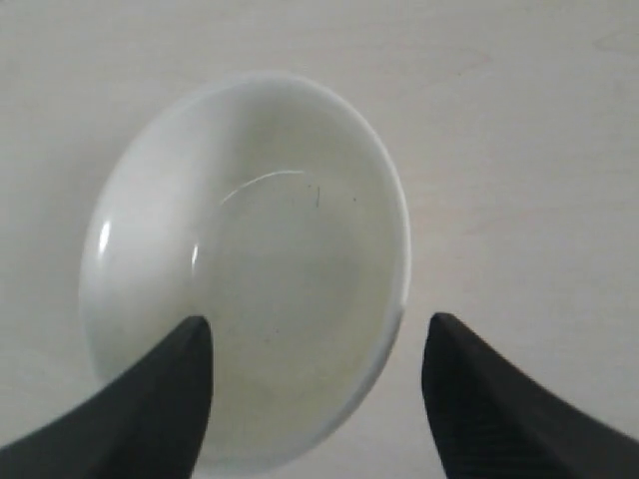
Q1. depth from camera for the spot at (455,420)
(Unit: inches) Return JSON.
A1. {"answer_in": 3.9}

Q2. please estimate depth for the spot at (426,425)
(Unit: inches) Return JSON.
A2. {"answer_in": 6.6}

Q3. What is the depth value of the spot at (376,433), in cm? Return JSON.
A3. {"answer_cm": 17.5}

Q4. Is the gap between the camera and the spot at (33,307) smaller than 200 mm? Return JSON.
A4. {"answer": false}

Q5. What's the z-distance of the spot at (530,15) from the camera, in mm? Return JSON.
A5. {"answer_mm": 182}

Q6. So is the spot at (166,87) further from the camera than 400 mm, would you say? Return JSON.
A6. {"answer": false}

